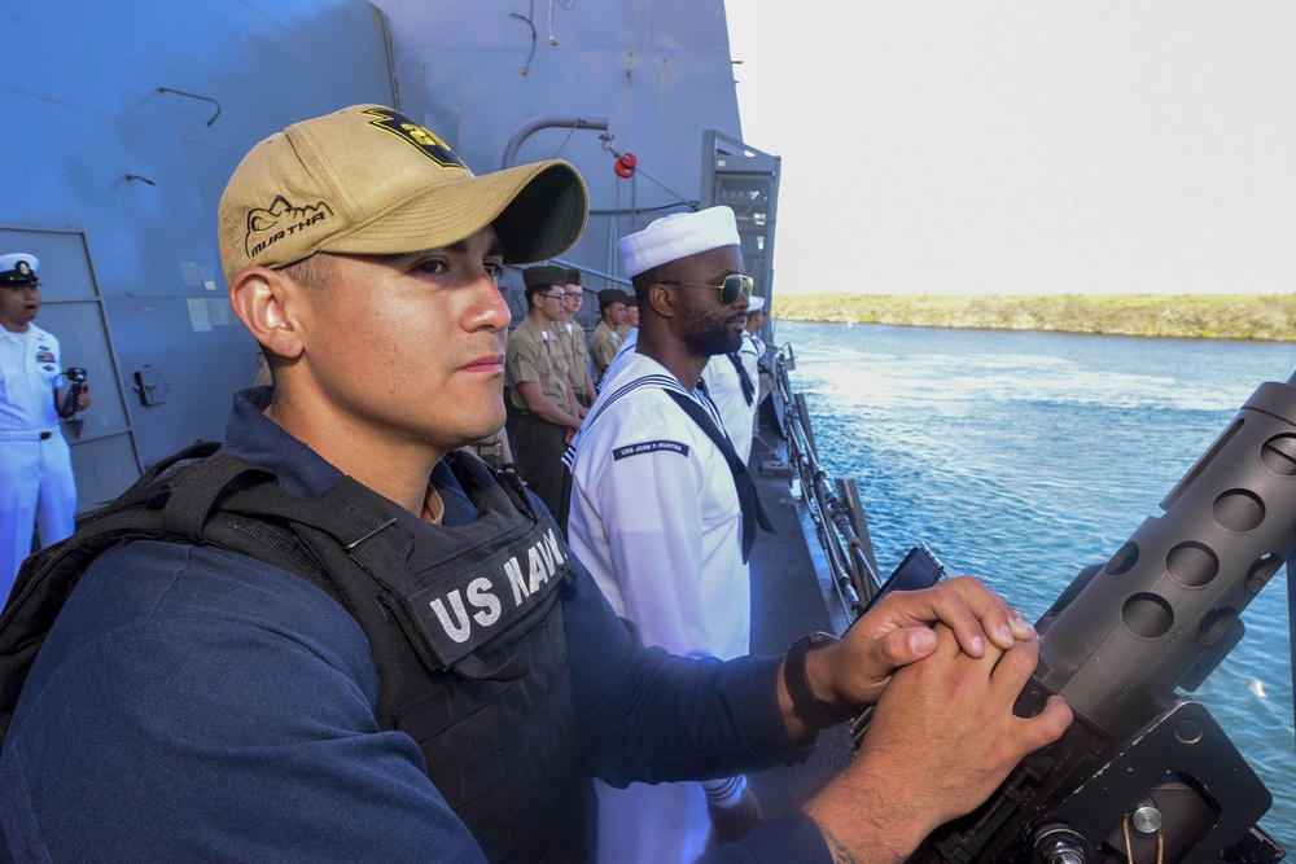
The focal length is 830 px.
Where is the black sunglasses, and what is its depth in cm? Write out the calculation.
Position in the image: (726, 286)
Opposite edges: (662, 284), (753, 288)
Apparent size = sqrt((753 - 662)^2 + (288 - 284)^2) = 91 px
Physical size: about 14.8 cm
Depth = focal length * physical size / apparent size = 830 * 14.8 / 91 = 135.0 cm
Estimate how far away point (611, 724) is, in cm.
80.6
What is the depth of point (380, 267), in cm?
67.6
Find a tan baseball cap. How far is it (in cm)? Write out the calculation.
Position in the image: (386, 196)
Opposite edges: (220, 196), (589, 201)
Apparent size = sqrt((589 - 220)^2 + (201 - 196)^2) = 369 px
Physical size: about 29.6 cm
Depth = focal length * physical size / apparent size = 830 * 29.6 / 369 = 66.6 cm
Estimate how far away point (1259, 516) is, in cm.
65.7
